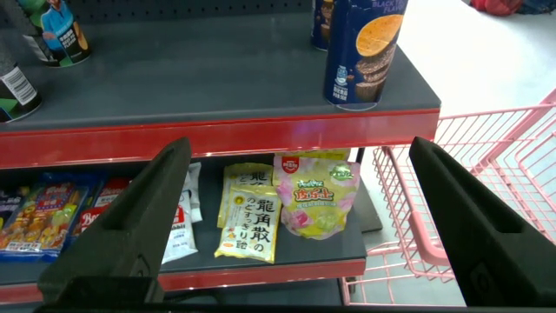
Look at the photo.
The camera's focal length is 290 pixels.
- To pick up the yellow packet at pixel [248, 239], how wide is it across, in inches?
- 4.6 inches
